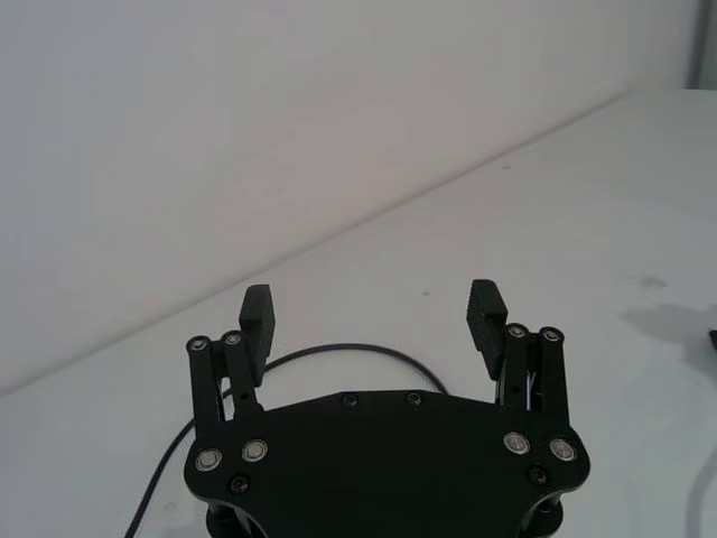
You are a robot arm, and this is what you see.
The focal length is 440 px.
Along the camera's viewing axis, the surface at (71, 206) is 14.0 inches out.
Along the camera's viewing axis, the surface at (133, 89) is 13.6 inches out.
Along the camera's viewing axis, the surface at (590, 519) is 9.0 inches out.
